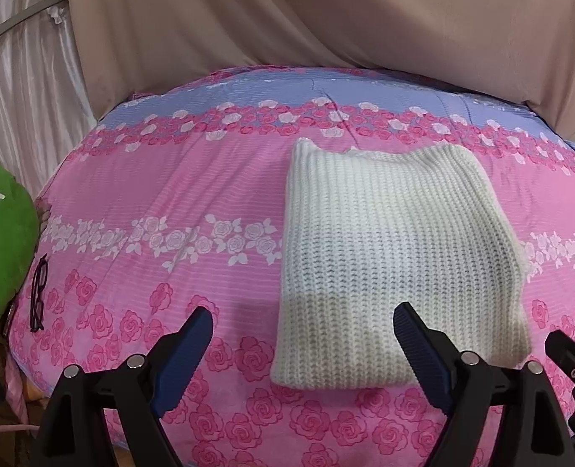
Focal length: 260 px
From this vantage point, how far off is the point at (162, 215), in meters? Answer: Approx. 0.304 meters.
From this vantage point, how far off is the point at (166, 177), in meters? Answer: Approx. 0.348 meters.
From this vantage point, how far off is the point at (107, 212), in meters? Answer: Approx. 0.320 meters.
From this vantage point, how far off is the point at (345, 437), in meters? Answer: Approx. 0.159 meters.
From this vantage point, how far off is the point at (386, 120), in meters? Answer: Approx. 0.401 meters.
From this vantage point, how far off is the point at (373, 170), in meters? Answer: Approx. 0.241 meters.
